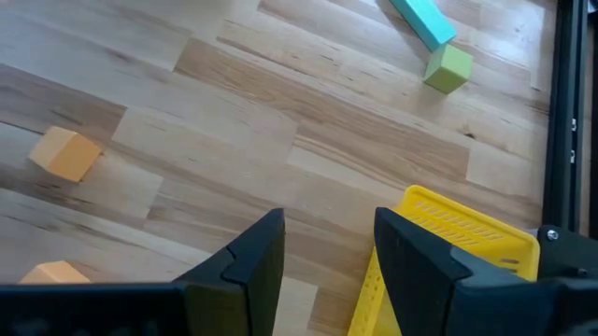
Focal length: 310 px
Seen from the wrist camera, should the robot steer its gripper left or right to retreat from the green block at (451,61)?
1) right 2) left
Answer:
2)
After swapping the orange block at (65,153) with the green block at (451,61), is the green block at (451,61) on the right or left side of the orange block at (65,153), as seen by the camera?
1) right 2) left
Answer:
2)
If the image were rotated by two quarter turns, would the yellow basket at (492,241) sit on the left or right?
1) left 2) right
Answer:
1)
